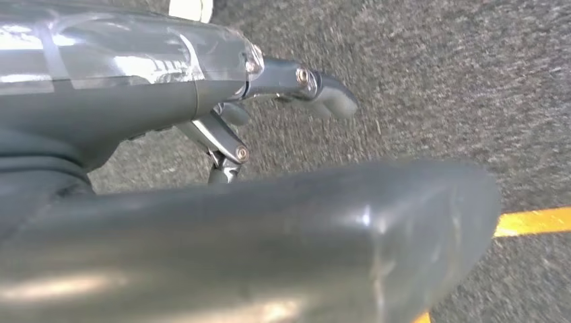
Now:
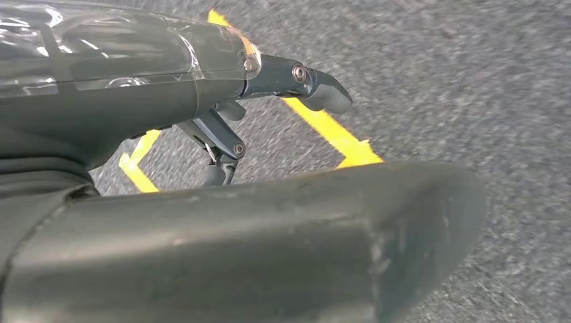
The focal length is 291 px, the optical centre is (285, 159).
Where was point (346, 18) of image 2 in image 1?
out of view
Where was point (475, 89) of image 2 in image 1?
[535, 85]
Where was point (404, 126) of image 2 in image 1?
[442, 110]
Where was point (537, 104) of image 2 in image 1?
out of view
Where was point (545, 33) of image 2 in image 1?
out of view
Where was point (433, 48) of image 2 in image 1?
[504, 28]
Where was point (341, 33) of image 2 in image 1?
out of view
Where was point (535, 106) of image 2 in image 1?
out of view
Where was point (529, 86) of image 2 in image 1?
out of view
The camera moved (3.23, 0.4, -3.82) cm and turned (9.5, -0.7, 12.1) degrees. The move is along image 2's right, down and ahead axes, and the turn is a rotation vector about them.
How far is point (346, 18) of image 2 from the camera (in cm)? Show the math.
Same point in image 1: out of view, so can't triangulate
Estimated depth ≈ 49.0 cm
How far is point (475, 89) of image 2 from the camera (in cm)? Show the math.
Same point in image 1: (535, 85)
Lens distortion: small
Without the rotation = (535, 85) rotated by (-9.5, 0.7, -12.1) degrees = (515, 85)
Shift in x = 515 − 475 = 40 px
Pixels from centre = 515 − 285 = 230 px
Depth = (focal length × move right − pixels from centre × move ahead) ÷ shift = (291 × 3.23 − 230 × (-3.82)) ÷ 40 = (939.93 − (-878.6)) ÷ 40 = 1818.53 ÷ 40 = 45.5 cm
